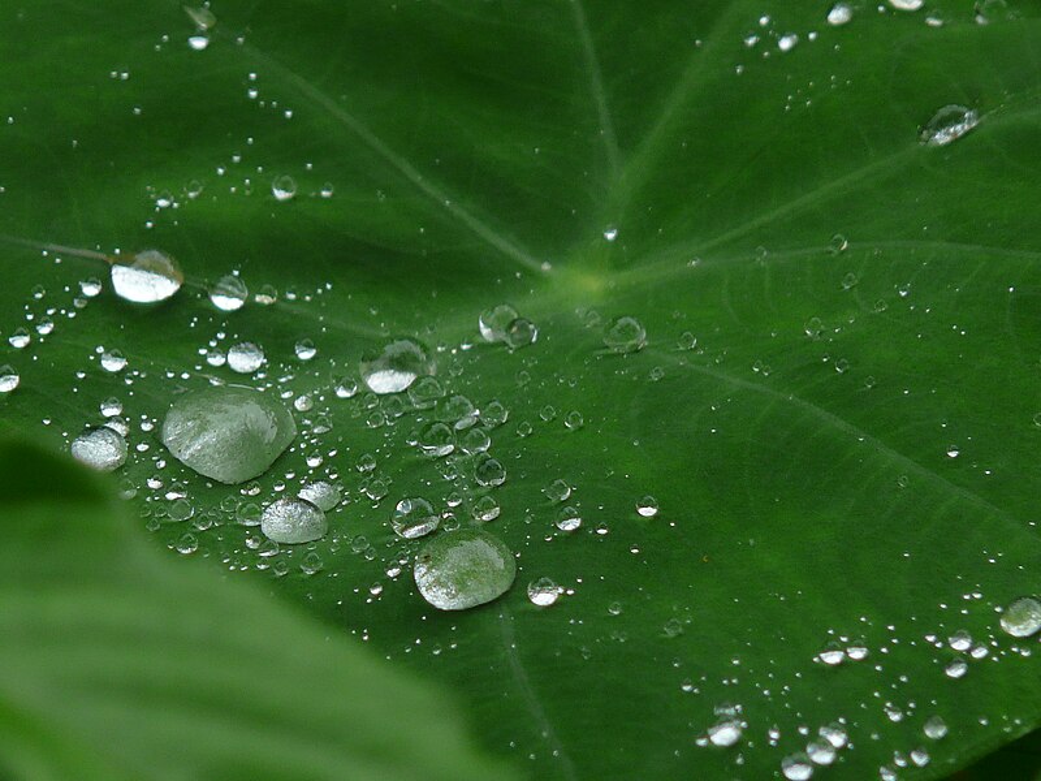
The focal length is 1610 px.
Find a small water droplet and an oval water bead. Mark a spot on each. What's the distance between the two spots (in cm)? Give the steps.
Small water droplet: pixel (463, 569), depth ≈ 14.9 cm
Oval water bead: pixel (228, 432), depth ≈ 15.9 cm
Gap across the image ≈ 2.7 cm
Depth gap = 15.9 - 14.9 = 1.0 cm
Straight-line distance = √(gap across the image² + depth gap²) = √(2.7² + 1.0²) = 2.9 cm
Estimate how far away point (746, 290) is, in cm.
17.3
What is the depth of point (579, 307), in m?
0.176
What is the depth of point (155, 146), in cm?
17.4
